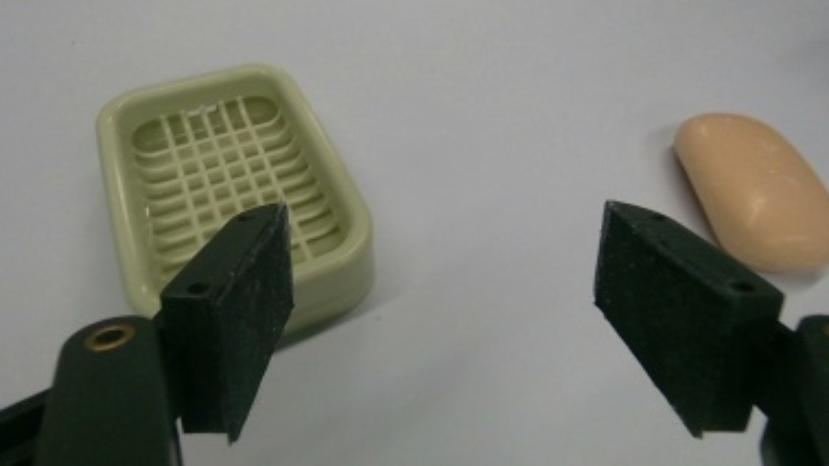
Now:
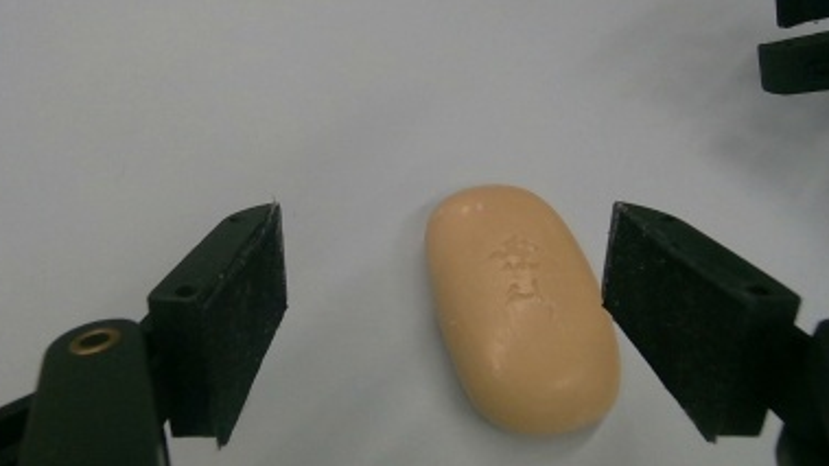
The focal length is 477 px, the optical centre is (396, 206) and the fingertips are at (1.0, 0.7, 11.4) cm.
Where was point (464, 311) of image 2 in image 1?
[725, 178]
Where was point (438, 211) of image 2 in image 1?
[685, 125]
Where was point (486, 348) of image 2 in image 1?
[748, 200]
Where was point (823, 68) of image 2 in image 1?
out of view
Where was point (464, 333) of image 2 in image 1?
[727, 191]
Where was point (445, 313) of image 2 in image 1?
[707, 180]
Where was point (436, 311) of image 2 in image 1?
[691, 183]
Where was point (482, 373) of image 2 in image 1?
[742, 217]
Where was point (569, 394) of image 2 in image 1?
[804, 247]
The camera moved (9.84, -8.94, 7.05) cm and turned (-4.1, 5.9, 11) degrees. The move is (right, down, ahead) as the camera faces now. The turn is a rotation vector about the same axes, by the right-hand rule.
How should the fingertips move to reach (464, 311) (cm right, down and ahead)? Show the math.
Same point in image 1: (725, 178)
Lens distortion: small
With the camera's turn undone = (725, 178) rotated by (4.1, -5.9, -11) degrees = (647, 92)
Disparity in y = 92 - 311 = -219 px
Pixels from centre = 92 - 206 = -114 px
Depth = (focal length · move down - pixels from centre · move ahead) / disparity = (477 · (-8.94) - (-114) · 7.05) / (-219) = (-4264.38 - (-803.7)) / (-219) = -3460.68 / (-219) = 15.8 cm
Right of the camera = (x - centre x) · depth / focal length = (464 - 396) · 15.8 / 477 = 2.3 cm
Down from the camera = (y - centre y) · depth / focal length = (311 - 206) · 15.8 / 477 = 3.5 cm
Offset = (right, down, depth) - fingertips = (2.3, 3.5, 15.8) - (1.0, 0.7, 11.4) = (1.3, 2.8, 4.4) cm
Is that point where the fingertips would close? no
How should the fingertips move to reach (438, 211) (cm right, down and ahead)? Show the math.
Same point in image 1: (685, 125)
Lens distortion: small
With the camera's turn undone = (685, 125) rotated by (4.1, -5.9, -11) degrees = (604, 47)
Disparity in x = 604 - 438 = 166 px
Pixels from centre = 604 - 396 = 208 px
Depth = (focal length · move right - pixels from centre · move ahead) / disparity = (477 · 9.84 - 208 · 7.05) / 166 = (4693.68 - 1466.4) / 166 = 3227.28 / 166 = 19.4 cm
Right of the camera = (x - centre x) · depth / focal length = (438 - 396) · 19.4 / 477 = 1.7 cm
Down from the camera = (y - centre y) · depth / focal length = (211 - 206) · 19.4 / 477 = 0.2 cm
Offset = (right, down, depth) - fingertips = (1.7, 0.2, 19.4) - (1.0, 0.7, 11.4) = (0.7, -0.5, 8.0) cm
Is that point where the fingertips would close? no
